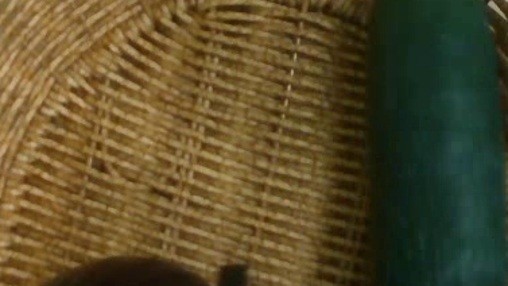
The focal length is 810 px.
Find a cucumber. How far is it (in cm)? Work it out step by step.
Location: (435, 119)
Edges: (374, 186), (504, 177)
Size in the image = sqrt((504 - 374)^2 + (186 - 177)^2) = 130 px
Real size: about 3.7 cm
Depth = focal length * real size / size in the image = 810 * 3.7 / 130 = 23.1 cm
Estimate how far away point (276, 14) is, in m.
0.279
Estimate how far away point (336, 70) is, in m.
0.274
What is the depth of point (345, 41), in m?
0.275
